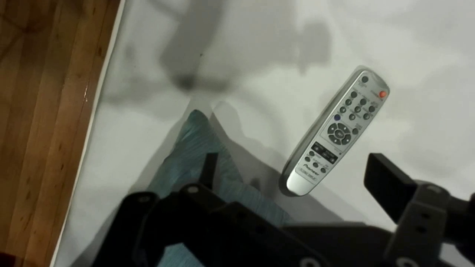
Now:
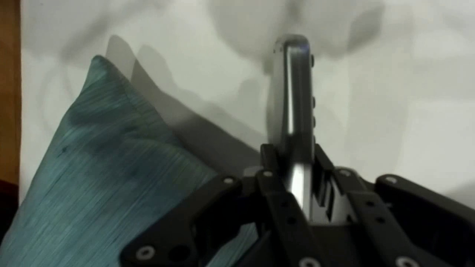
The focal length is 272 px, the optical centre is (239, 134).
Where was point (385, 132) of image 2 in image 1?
[409, 170]
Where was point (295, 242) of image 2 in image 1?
on the gripper
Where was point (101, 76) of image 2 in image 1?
[199, 127]
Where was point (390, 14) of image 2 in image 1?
[410, 81]
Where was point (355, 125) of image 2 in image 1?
hidden
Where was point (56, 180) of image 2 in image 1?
hidden
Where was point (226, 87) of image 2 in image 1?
[286, 135]
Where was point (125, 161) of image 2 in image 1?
[228, 199]
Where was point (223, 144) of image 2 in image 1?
[278, 185]
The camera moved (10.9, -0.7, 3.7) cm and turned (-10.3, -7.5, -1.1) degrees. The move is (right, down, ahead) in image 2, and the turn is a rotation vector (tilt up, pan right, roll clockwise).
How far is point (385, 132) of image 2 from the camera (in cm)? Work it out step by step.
In image 1: (409, 170)
Lens distortion: small
Without the rotation = (409, 170) rotated by (10.3, 7.5, 1.1) degrees = (461, 126)
Disparity in x = 461 - 385 = 76 px
Pixels from centre = 461 - 239 = 222 px
Depth = (focal length × move right - pixels from centre × move ahead) / disparity = (272 × 10.9 - 222 × 3.7) / 76 = (2964.8 - 821.4) / 76 = 2143.4 / 76 = 28.2 cm
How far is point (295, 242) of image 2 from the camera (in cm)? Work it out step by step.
In image 1: it moves with the camera, so can't triangulate
Depth by eye ≈ 7.6 cm
